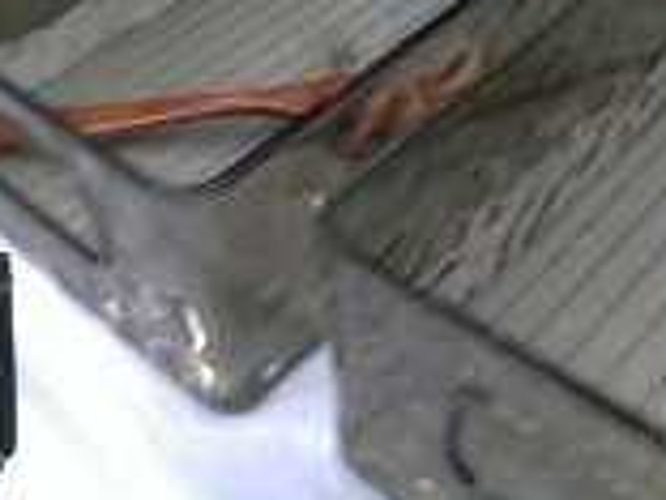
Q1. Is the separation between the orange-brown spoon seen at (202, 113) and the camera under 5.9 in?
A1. No

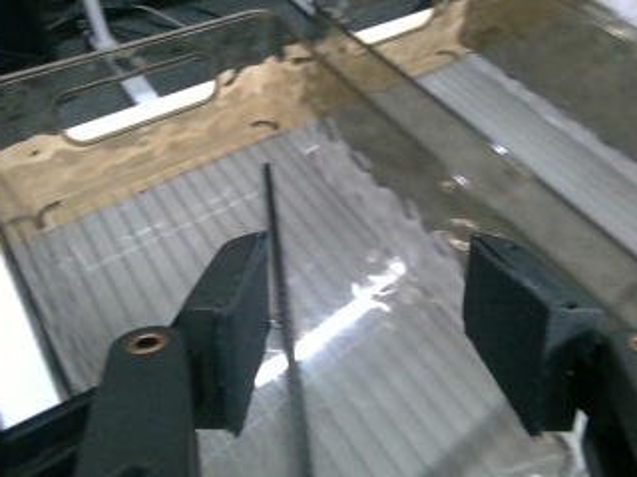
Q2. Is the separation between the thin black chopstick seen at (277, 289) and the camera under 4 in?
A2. No

